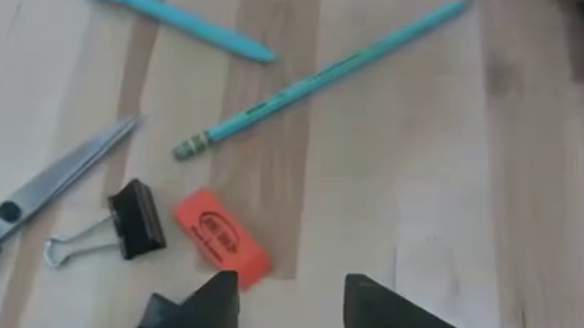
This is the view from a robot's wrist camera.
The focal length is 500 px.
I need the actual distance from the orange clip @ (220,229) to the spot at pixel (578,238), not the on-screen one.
16.1 centimeters.
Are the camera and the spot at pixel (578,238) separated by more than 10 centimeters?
Yes.
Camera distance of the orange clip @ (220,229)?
22.2 centimeters.
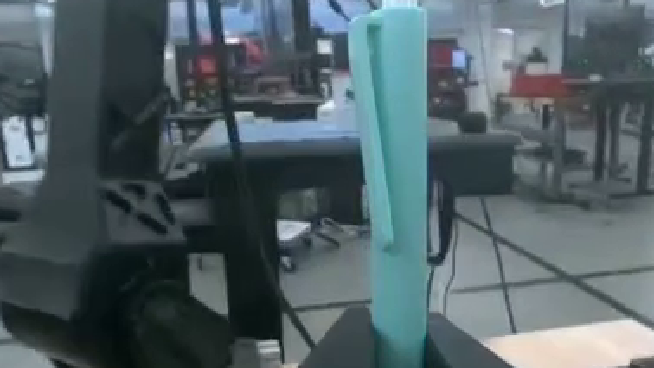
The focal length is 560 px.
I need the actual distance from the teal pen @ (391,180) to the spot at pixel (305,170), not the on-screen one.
63.8 centimeters.
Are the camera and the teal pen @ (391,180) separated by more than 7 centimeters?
Yes.
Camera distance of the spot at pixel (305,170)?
72.8 centimeters.
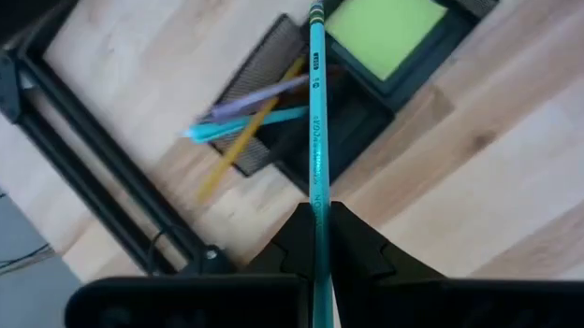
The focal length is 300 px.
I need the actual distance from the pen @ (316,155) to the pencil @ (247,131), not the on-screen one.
12.0 centimeters.
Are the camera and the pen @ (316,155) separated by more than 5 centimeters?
Yes.
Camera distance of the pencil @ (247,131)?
21.7 centimeters.
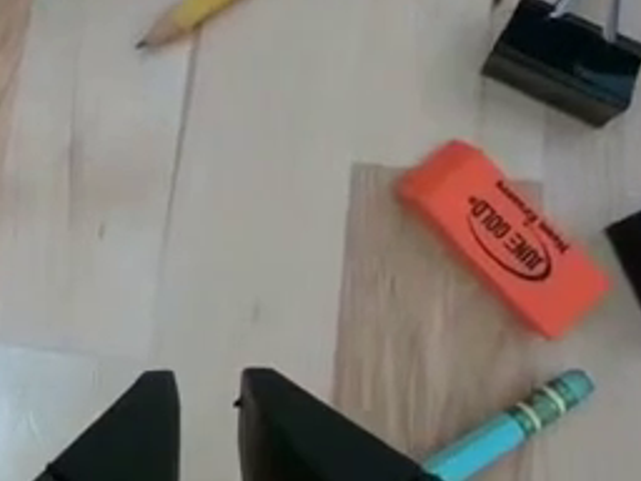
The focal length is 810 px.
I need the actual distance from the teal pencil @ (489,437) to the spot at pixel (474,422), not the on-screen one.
0.6 centimeters.
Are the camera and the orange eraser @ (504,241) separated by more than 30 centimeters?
No.
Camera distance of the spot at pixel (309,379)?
19.4 centimeters.
